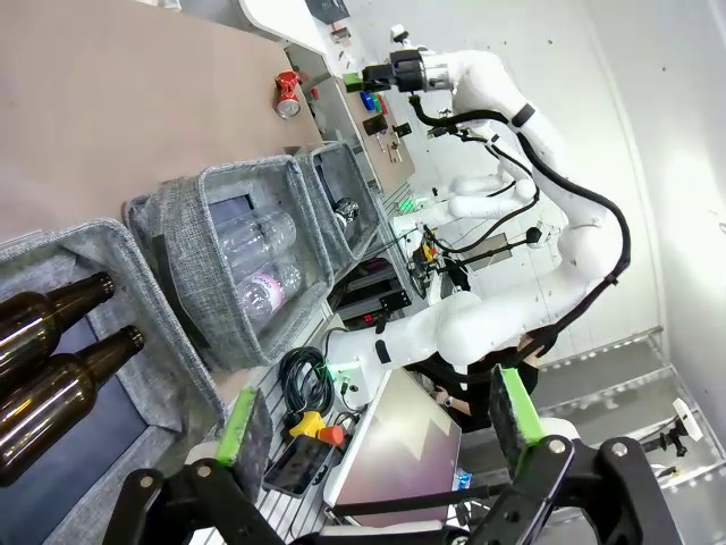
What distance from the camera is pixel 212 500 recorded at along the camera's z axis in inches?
3.28

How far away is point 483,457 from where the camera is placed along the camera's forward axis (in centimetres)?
341.7

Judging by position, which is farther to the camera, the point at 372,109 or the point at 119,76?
the point at 372,109

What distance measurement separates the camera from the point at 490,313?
0.825 metres

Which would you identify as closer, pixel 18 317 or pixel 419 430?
pixel 18 317

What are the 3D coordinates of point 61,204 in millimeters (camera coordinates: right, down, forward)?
(-295, -72, 322)

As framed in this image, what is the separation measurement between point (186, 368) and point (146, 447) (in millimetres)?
89

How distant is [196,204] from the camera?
0.364 meters

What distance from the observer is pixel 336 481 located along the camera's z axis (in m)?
0.785

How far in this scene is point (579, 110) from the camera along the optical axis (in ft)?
9.213

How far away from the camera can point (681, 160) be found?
2.204 meters

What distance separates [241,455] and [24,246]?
235mm

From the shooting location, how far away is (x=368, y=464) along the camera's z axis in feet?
2.917

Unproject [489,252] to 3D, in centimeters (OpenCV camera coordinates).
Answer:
(92.0, -19.1, 291.8)

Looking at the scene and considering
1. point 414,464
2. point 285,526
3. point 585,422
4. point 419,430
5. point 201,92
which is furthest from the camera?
point 585,422

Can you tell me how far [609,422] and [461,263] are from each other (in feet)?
6.465

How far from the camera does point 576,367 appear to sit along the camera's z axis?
376.1 centimetres

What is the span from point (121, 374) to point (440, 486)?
1.015m

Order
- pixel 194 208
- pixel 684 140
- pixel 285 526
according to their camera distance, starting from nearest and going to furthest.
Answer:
pixel 194 208 < pixel 285 526 < pixel 684 140

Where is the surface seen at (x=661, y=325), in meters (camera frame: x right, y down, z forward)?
(2.821, 0.440, 3.166)

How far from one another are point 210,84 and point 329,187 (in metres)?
0.404

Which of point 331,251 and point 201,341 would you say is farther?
point 331,251

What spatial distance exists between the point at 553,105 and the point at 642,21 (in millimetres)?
1066
